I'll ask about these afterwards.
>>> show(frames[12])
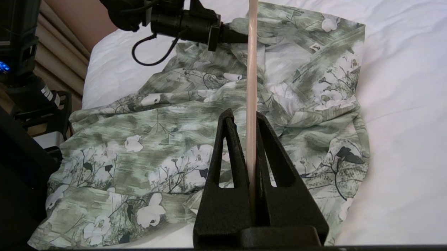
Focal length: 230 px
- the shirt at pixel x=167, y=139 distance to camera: 42.8cm
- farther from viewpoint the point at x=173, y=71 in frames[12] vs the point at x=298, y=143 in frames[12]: the point at x=173, y=71 in frames[12]
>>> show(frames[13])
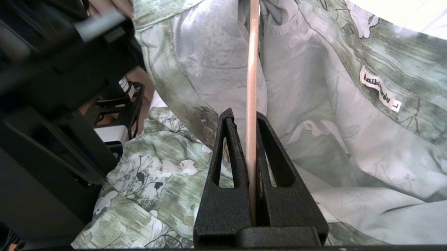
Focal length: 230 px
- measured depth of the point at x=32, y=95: 16.3cm
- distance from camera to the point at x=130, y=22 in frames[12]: 41.9cm
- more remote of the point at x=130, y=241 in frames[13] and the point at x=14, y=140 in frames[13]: the point at x=130, y=241 in frames[13]
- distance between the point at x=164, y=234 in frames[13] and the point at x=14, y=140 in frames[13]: 22.1cm
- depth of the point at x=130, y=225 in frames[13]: 34.6cm
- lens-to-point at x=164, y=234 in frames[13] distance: 31.8cm
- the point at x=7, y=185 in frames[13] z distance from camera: 29.6cm
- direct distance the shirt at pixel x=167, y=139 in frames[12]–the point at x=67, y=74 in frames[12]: 149.6cm
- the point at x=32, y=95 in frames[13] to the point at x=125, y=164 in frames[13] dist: 30.3cm
